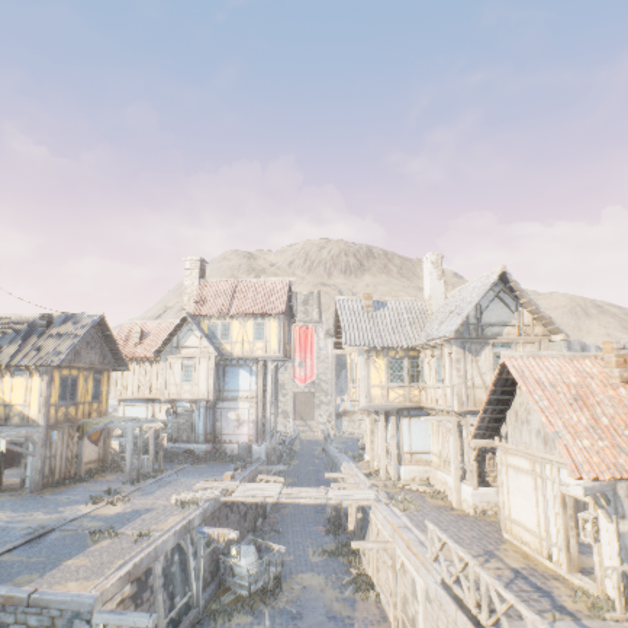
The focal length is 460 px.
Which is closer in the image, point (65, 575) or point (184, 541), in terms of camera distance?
point (65, 575)

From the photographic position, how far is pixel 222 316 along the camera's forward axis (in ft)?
107

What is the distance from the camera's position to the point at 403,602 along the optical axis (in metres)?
15.7

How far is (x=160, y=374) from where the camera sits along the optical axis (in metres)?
33.6

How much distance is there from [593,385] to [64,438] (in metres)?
23.2

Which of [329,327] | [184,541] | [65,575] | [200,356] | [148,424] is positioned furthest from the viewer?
[329,327]

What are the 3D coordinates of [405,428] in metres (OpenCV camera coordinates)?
(4.65, 5.98, 24.56)

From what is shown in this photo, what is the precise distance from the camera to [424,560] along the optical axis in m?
13.6

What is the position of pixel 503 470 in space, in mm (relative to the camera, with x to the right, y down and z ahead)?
(6449, 5397, 16500)

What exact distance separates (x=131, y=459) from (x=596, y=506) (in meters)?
20.5

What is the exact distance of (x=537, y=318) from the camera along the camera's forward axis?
20.6 m

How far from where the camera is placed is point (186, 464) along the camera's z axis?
28.7 m

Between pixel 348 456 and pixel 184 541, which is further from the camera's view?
pixel 348 456

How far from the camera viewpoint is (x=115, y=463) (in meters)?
29.0

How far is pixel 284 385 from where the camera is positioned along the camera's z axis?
66.6 m

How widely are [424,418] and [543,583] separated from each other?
8232mm

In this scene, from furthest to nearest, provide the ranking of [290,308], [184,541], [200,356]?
[290,308] → [200,356] → [184,541]

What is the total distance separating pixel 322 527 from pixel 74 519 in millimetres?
15307

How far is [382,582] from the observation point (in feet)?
61.7

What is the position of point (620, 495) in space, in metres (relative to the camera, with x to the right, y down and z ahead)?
(6.99, 4.19, 11.26)

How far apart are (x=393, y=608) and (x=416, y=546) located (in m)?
3.07

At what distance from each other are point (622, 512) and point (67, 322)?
2491cm
